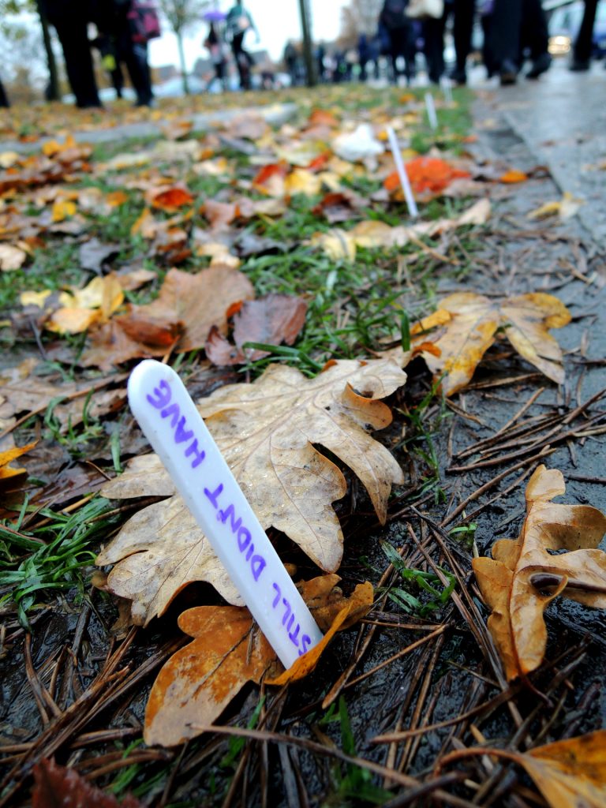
what is distance of the red leaf seen at (x=259, y=328) to the camera
[cm]
Answer: 39.1
Which is nearer to the camera, would you say: the yellow leaf seen at (x=234, y=660) or the white plastic stick seen at (x=221, y=507)?
Answer: white plastic stick
Looking at this photo, is the spot at pixel (x=452, y=461) or the spot at pixel (x=182, y=688) farther from where the picture was taken?
Answer: spot at pixel (x=452, y=461)
Relative to the camera, is the spot at pixel (x=519, y=369) nearer than the spot at pixel (x=594, y=638)? Yes or no?
Answer: no
Say how far the red leaf seen at (x=259, y=328) is from the white plastic stick seen at (x=221, y=507). [cm]
Answer: 21.8
How long would a straight line from the yellow leaf seen at (x=234, y=660) to the spot at pixel (x=519, y=369) be? [cm]
Answer: 21.0
